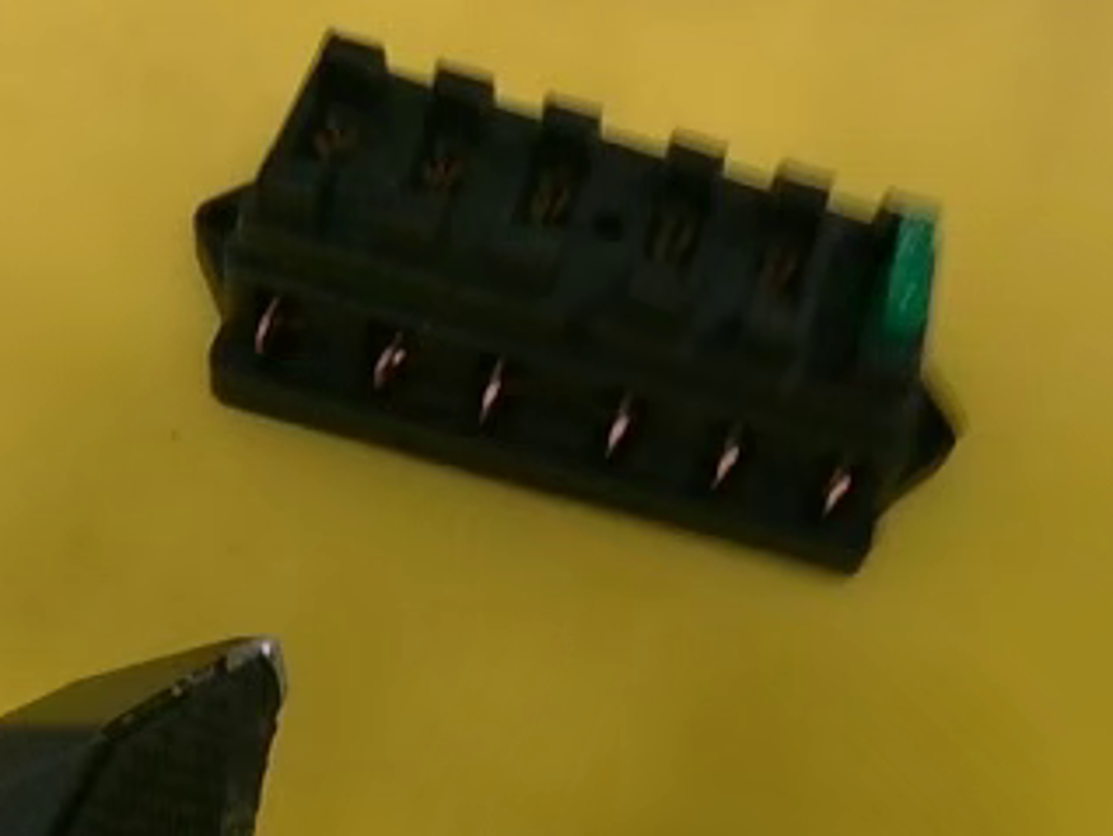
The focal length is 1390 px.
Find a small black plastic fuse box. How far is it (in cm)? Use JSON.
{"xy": [474, 281], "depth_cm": 17.0}
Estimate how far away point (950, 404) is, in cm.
20.0
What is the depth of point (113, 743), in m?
0.07
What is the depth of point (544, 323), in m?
0.17
